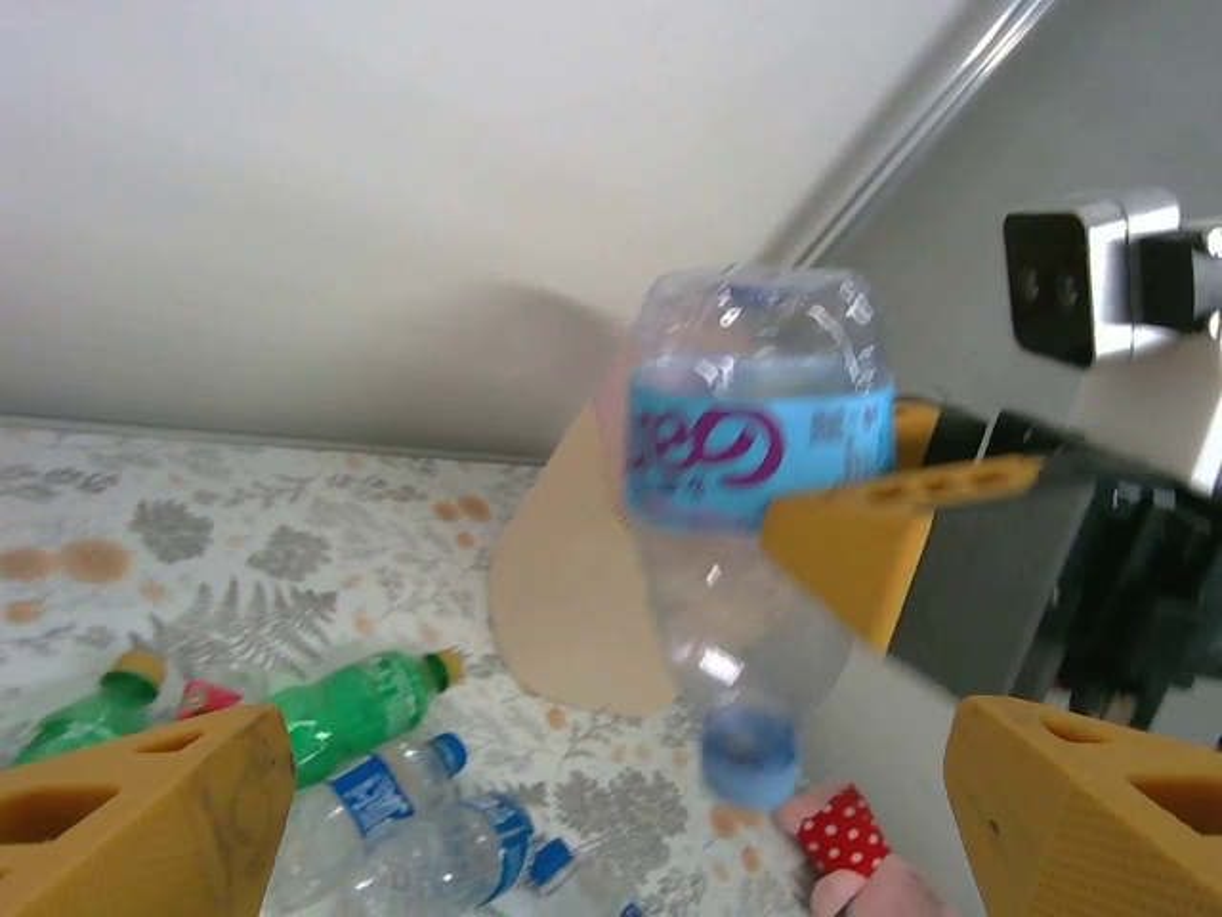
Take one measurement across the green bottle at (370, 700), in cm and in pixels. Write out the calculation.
Physical size ≈ 5.5 cm
Opposite edges: (356, 663), (386, 740)
Size in the image = √((386 − 356)² + (740 − 663)²) = 83 px
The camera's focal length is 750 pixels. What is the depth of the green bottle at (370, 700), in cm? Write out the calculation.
Depth = focal length × physical size ÷ size in the image = 750 × 5.5 ÷ 83 = 49.7 cm
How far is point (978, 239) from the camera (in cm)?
82.6
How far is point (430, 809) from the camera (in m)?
0.48
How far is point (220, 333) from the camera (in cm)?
64.3
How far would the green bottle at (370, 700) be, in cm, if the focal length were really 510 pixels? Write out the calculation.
Depth = focal length × physical size ÷ size in the image = 510 × 5.5 ÷ 83 = 33.8 cm
